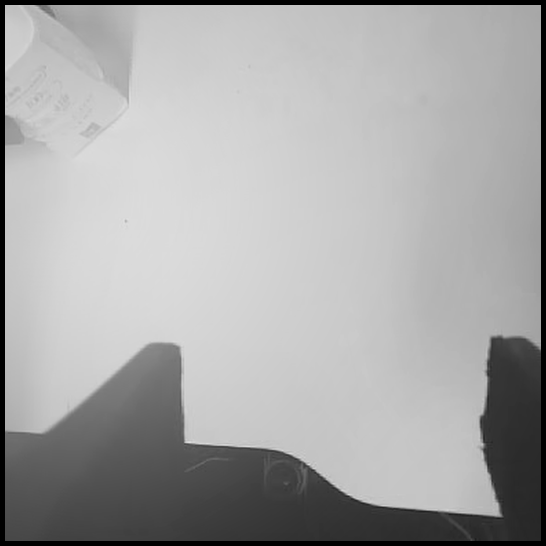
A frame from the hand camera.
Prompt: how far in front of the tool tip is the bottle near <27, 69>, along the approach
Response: 9.6 inches

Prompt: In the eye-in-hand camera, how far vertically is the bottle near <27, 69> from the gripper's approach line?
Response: Up by 0.6 inches

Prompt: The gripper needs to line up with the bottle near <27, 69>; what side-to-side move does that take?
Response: Left by 5.7 inches

